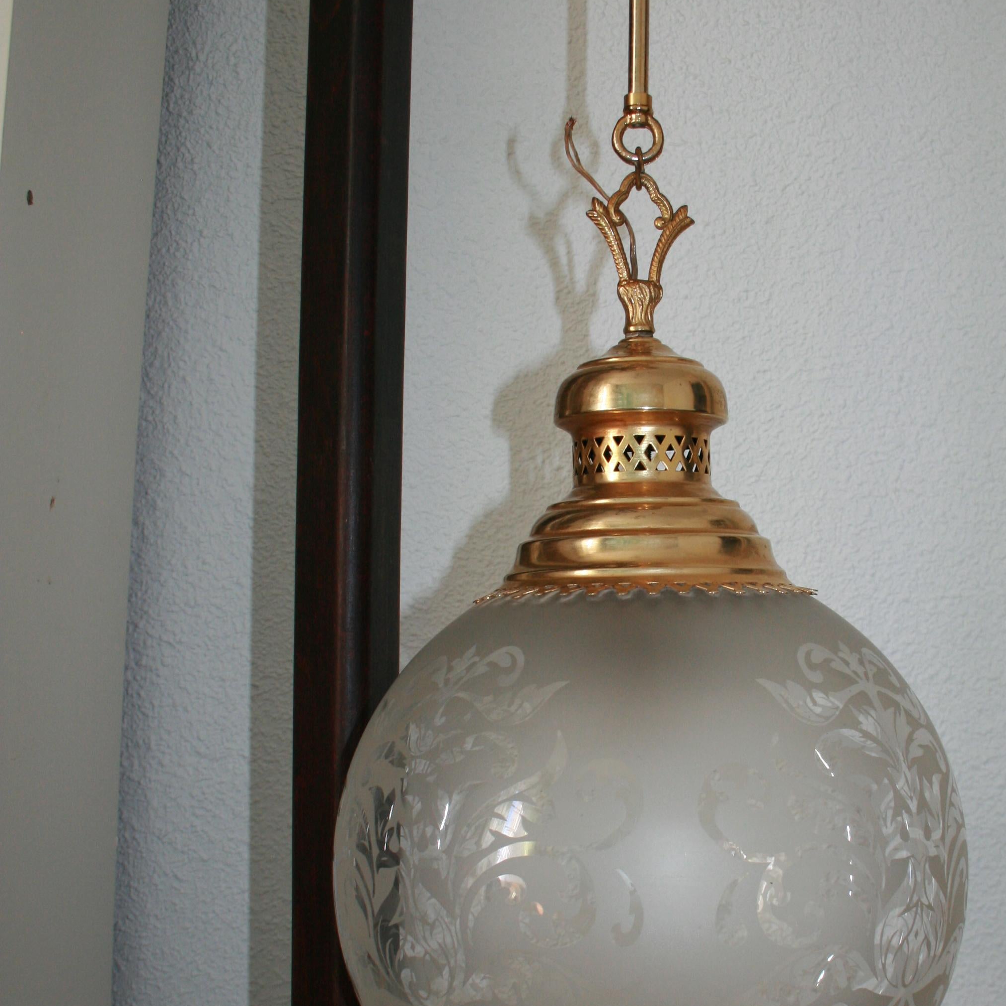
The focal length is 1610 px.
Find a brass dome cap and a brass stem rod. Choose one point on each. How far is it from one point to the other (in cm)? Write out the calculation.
Brass dome cap: at (642, 485), depth: about 77.9 cm
Brass stem rod: at (640, 43), depth: about 83.2 cm
Offset in the image plane: about 23.1 cm
Depth offset = 83.2 - 77.9 = 5.3 cm
Total distance = sqrt(offset in the image plane^2 + depth offset^2) = sqrt(23.1^2 + 5.3^2) = 23.7 cm
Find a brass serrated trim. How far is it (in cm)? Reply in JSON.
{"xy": [638, 586], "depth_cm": 74.1}
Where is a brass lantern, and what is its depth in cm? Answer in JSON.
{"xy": [649, 815], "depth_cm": 66.2}
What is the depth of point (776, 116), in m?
1.15
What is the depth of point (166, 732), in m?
1.15
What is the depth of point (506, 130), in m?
1.15
